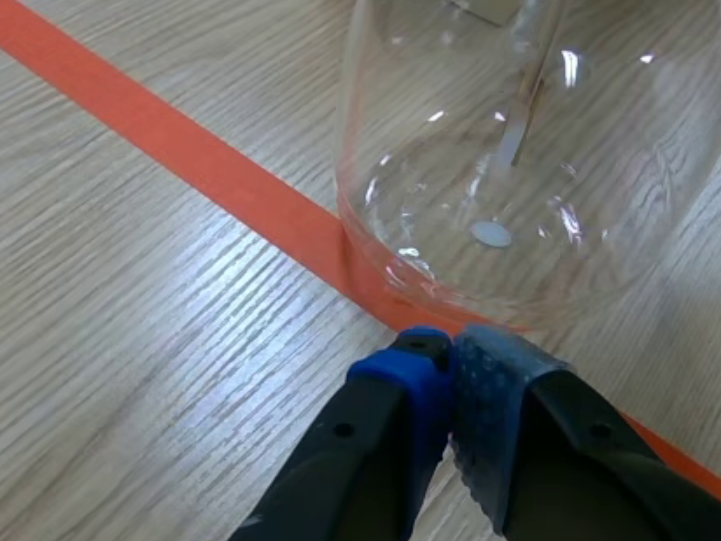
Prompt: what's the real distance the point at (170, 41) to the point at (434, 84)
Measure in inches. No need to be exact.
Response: About 5 inches.

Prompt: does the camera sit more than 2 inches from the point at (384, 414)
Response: Yes.

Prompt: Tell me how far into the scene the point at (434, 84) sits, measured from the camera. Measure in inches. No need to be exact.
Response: About 6 inches.

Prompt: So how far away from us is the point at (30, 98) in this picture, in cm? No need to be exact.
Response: About 23 centimetres.

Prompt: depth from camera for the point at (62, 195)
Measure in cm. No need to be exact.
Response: About 21 centimetres.

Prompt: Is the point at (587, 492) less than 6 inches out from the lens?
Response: Yes.

